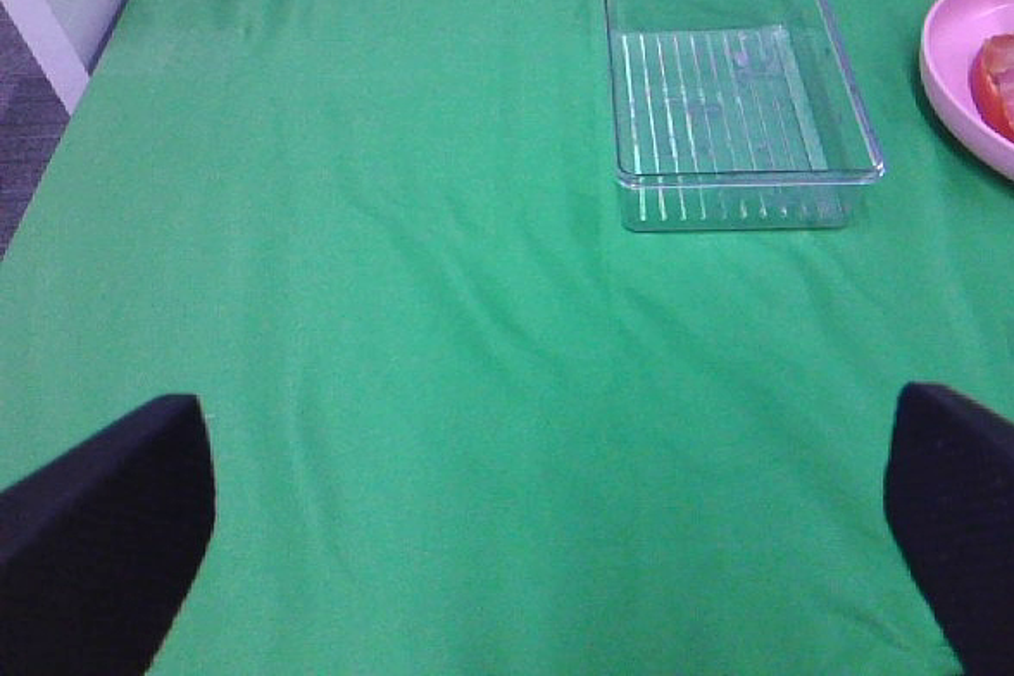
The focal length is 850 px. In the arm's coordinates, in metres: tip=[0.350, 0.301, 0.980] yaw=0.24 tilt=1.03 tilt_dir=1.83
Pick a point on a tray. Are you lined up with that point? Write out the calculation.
Tray: at (733, 90)
Spot straight below the gripper: below the picture
Error right in the picture ≈ 0.116 m
Error up in the picture ≈ 0.345 m
Picture right, in the arm's axes = (cos(yaw), sin(yaw)) = (cos(0.24), sin(0.24)) = (0.971, 0.238)
Picture up, in the arm's axes = (-sin(yaw), cos(yaw)) = (-0.238, 0.971)
Move = error right × picture right + error up × picture up = 0.116 × (0.971, 0.238) + 0.345 × (-0.238, 0.971) = (0.031, 0.363) m
Target = tip + move = (0.350, 0.301) + (0.031, 0.363) = (0.381, 0.664) m
Distance to move = √(0.031² + 0.363²) = 0.364 m
Lined up (within 0.02 m)? 0.364 ≥ 0.02, so no
